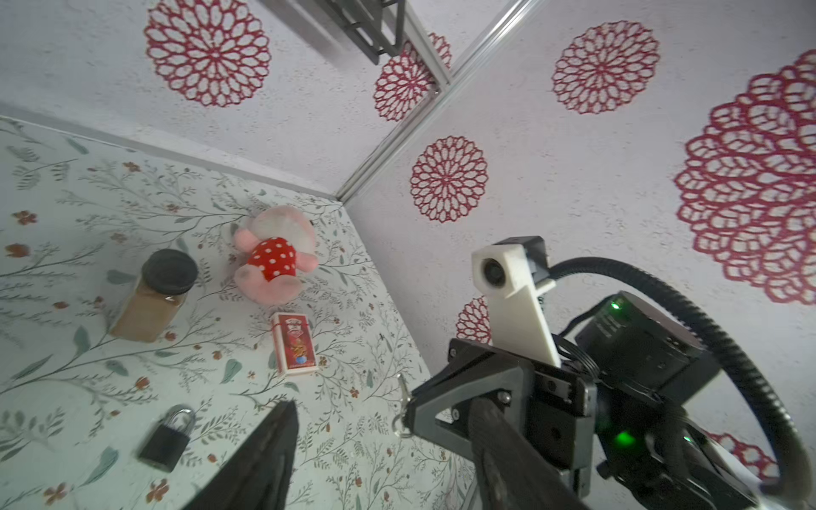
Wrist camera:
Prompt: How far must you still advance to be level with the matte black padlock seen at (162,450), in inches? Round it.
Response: 4 inches

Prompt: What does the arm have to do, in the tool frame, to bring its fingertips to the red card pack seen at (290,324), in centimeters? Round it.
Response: 14 centimeters left; 21 centimeters down; 29 centimeters forward

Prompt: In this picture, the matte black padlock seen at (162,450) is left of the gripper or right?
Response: left

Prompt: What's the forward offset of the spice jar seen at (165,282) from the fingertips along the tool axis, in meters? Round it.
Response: 0.17 meters

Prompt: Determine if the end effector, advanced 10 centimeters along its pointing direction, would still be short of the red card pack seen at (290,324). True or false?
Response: true

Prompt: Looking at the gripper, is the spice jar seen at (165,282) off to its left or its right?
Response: left

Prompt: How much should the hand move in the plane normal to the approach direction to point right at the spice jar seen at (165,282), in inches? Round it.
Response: 8 inches left; 2 inches down

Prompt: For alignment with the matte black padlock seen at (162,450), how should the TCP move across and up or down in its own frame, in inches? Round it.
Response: 8 inches left; 7 inches down

